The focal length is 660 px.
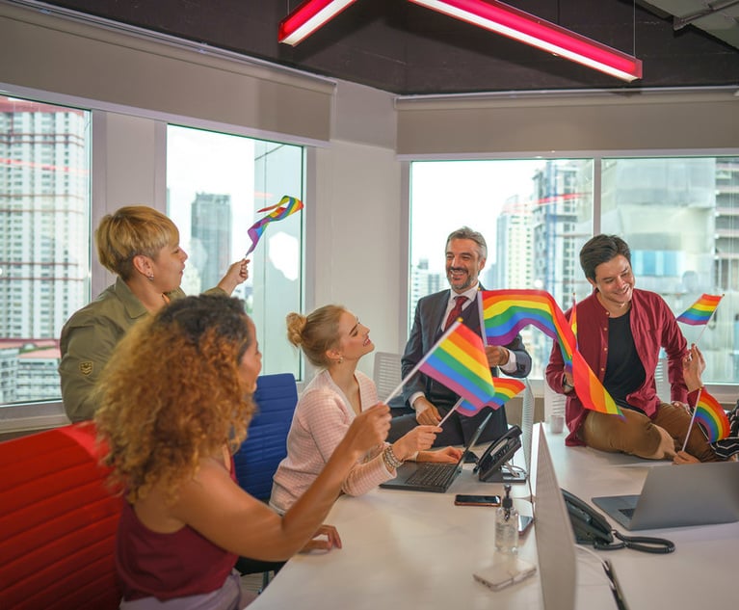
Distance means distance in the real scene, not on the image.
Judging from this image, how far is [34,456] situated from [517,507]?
135 cm

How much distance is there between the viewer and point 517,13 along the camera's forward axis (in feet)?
10.0

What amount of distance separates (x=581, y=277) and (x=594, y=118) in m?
1.18

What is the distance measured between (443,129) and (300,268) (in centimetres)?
153

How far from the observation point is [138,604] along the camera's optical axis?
1.40m

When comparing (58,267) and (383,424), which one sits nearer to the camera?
(383,424)

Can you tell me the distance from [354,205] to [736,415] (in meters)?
3.04

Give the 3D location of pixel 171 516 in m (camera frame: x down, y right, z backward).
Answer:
(0.43, -0.40, -1.33)

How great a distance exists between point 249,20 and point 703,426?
3.50 m

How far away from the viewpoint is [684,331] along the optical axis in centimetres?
504

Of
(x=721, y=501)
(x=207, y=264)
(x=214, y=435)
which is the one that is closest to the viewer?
(x=214, y=435)

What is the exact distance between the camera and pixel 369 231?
4980 mm

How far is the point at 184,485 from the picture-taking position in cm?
130

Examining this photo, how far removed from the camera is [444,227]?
17.2 ft

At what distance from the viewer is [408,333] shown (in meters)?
5.19

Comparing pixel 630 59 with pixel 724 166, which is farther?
pixel 724 166

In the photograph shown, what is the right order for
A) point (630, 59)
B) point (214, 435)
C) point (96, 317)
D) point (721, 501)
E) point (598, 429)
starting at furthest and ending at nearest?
point (630, 59)
point (598, 429)
point (96, 317)
point (721, 501)
point (214, 435)

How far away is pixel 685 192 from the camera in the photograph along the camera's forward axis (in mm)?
5031

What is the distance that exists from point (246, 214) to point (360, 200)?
904mm

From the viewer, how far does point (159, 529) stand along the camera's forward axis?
135 centimetres

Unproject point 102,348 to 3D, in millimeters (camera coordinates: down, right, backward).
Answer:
(144, -887, -2180)

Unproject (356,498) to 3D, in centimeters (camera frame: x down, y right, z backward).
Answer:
(62, -4, -209)

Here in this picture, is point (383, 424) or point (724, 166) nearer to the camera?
point (383, 424)
